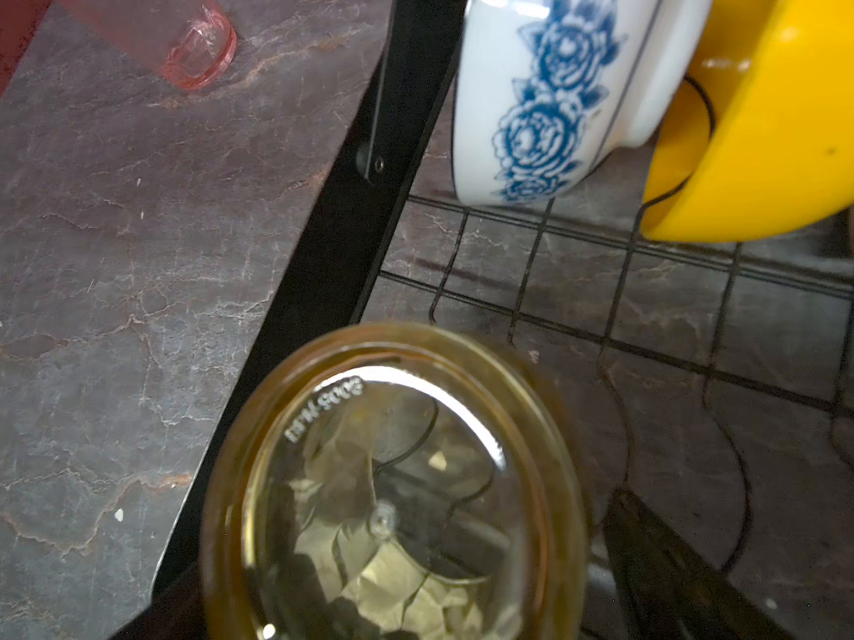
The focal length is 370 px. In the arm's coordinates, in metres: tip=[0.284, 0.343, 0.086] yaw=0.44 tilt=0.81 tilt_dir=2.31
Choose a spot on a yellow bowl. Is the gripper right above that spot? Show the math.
Yellow bowl: at (834, 76)
Spot straight below the gripper: (489, 477)
Offset right in the image: about 0.089 m
Offset up in the image: about 0.082 m
Image right, in the arm's axes = (cos(yaw), sin(yaw)) = (cos(0.44), sin(0.44)) = (0.905, 0.426)
Image up, in the arm's axes = (-sin(yaw), cos(yaw)) = (-0.426, 0.905)
Move = offset right * image right + offset up * image up = 0.089 * (0.905, 0.426) + 0.082 * (-0.426, 0.905) = (0.046, 0.112) m
New position = tip + move = (0.284, 0.343) + (0.046, 0.112) = (0.330, 0.455) m
Length of the move = sqrt(0.046^2 + 0.112^2) = 0.121 m
Lined up (within 0.02 m)? 0.121 >= 0.02, so no
